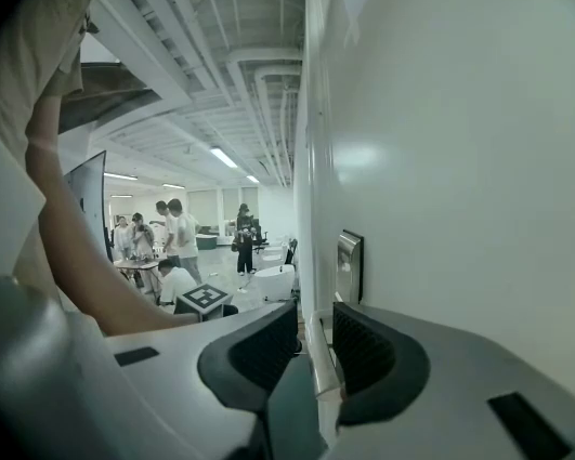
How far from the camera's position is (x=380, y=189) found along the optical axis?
131mm

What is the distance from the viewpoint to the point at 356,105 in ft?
0.51

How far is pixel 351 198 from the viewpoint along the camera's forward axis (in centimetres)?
20.4

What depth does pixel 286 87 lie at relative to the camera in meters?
1.06

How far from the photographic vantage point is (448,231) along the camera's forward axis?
0.06m

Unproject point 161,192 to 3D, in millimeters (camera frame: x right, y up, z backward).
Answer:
(-3770, 1068, -4295)

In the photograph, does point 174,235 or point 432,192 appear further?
point 174,235

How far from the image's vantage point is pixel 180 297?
21.4 cm

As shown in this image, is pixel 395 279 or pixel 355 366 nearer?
pixel 355 366

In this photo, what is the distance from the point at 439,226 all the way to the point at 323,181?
27.1cm

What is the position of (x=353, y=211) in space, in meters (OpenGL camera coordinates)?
(0.085, 0.024, -0.199)

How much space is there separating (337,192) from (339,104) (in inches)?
5.78

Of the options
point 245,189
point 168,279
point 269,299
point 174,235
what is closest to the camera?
point 168,279

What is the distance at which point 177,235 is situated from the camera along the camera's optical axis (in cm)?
220.9

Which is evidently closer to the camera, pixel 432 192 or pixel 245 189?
pixel 432 192

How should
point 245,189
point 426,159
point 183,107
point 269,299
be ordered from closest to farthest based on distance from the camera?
point 426,159 → point 183,107 → point 269,299 → point 245,189

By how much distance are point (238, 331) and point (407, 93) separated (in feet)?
0.58

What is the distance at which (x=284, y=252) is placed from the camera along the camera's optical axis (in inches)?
142.58

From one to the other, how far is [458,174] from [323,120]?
0.31m

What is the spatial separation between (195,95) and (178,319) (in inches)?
76.19

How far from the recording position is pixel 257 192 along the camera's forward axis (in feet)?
14.77

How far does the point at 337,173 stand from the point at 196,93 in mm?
1834

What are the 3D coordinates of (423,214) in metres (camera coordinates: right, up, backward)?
(0.084, 0.009, -0.080)
